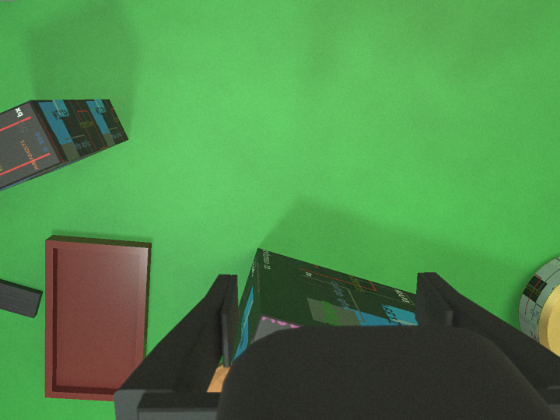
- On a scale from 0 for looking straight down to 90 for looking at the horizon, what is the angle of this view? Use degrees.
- 13°
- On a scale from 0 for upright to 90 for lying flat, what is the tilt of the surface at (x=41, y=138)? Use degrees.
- 90°
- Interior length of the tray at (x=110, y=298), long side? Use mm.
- 105 millimetres
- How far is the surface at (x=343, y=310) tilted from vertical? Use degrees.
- 0°
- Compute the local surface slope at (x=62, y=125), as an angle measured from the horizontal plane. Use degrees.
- 90°
